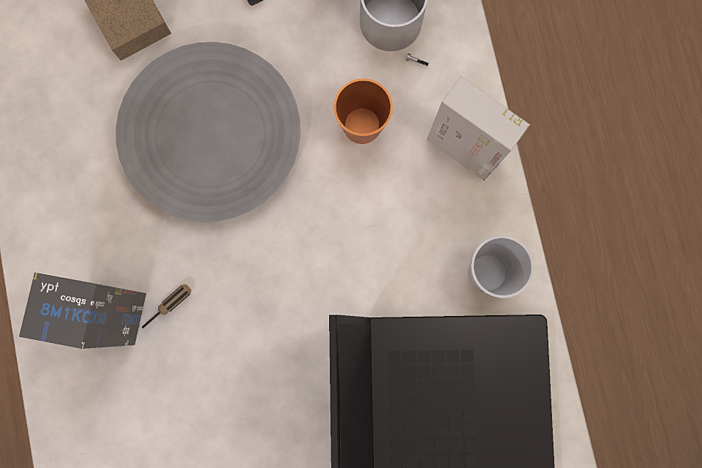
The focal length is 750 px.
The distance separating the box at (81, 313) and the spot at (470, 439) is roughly fifty centimetres.
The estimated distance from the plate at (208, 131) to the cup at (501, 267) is forty-four centimetres.
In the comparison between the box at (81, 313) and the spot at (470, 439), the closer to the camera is the box at (81, 313).
